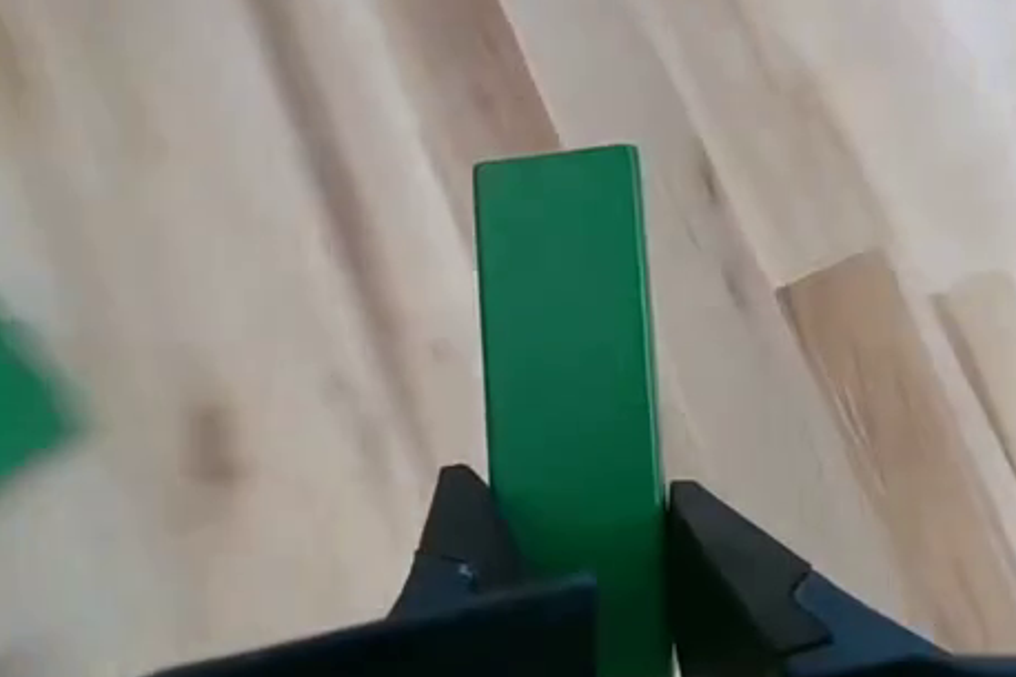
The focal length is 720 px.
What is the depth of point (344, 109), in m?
0.262
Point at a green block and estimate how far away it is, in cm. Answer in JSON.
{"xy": [571, 387], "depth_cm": 9.2}
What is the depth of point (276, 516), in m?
0.246
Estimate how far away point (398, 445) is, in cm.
24.5
